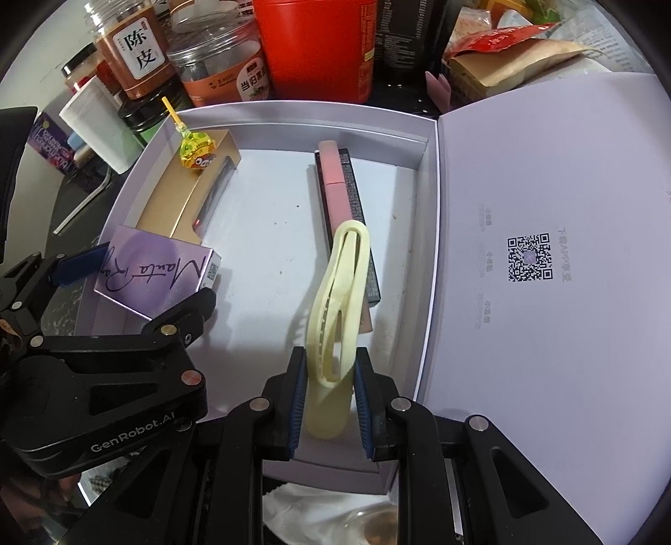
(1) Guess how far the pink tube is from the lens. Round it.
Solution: about 15 centimetres
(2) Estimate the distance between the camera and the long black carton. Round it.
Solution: about 16 centimetres
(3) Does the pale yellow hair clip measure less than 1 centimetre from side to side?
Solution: no
